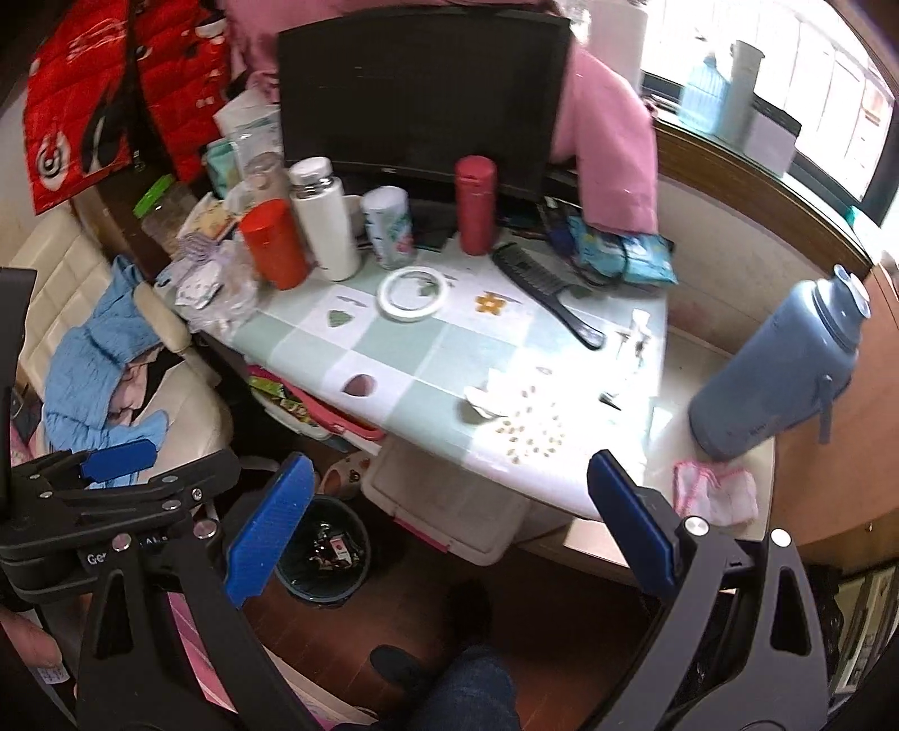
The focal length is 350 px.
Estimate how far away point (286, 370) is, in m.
0.442
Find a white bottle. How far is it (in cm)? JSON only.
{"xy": [316, 194], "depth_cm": 40.0}
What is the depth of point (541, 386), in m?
0.411
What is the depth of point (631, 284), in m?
0.502
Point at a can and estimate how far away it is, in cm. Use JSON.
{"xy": [385, 206], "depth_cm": 44.0}
